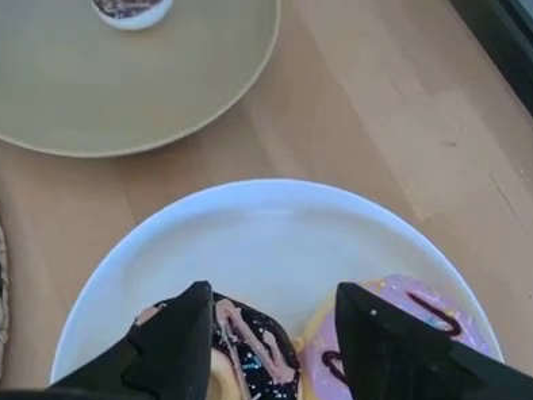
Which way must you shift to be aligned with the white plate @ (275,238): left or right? Looks like right.
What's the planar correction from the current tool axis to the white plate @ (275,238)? Move the gripper 1.4 centimeters to the right and 2.2 centimeters down.
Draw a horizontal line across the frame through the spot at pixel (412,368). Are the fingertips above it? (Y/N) Y.
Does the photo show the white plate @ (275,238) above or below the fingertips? In the photo, the white plate @ (275,238) is above the fingertips.
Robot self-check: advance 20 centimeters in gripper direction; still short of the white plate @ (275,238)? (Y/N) N
